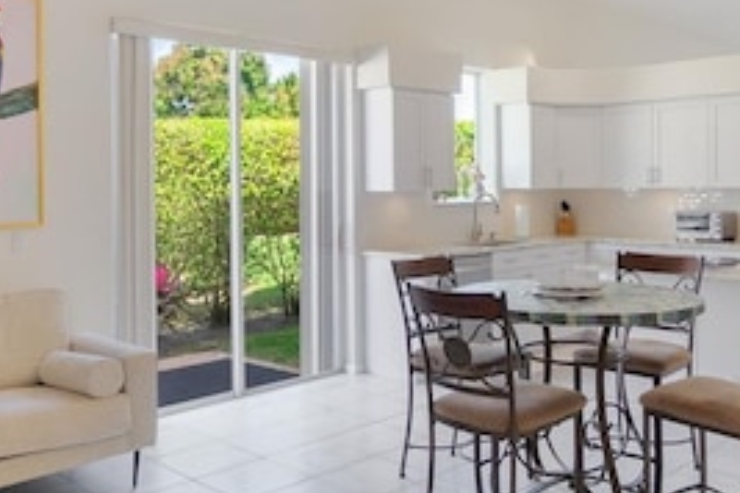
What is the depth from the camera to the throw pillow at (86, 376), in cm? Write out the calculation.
Opposite edges: (39, 366), (124, 385)
Actual span parallel to the image plane ≈ 39.4 cm
Span in pixels = √((124 − 39)² + (385 − 366)²) = 87 px
Focal length ≈ 810 px
Distance from the camera = focal length × actual span / span in pixels = 810 × 39.4 / 87 = 366.8 cm
